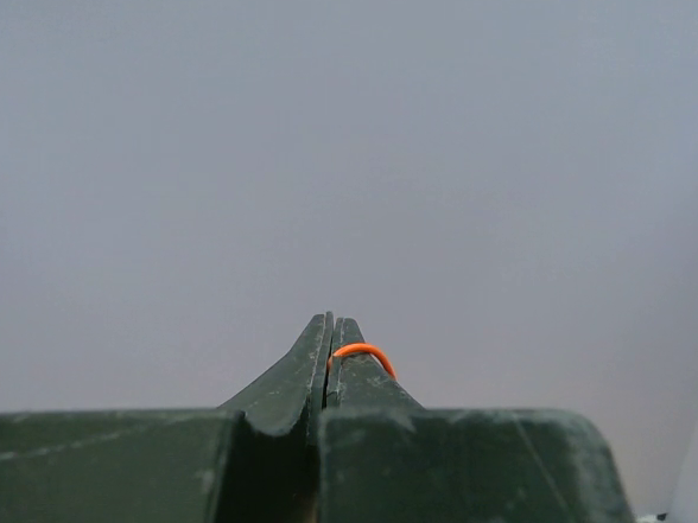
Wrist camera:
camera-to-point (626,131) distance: 0.63 m
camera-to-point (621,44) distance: 0.59 m
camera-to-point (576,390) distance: 0.77 m
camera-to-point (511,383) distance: 0.74 m
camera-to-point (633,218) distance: 0.68 m
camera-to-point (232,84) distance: 0.53 m
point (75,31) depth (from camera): 0.49 m
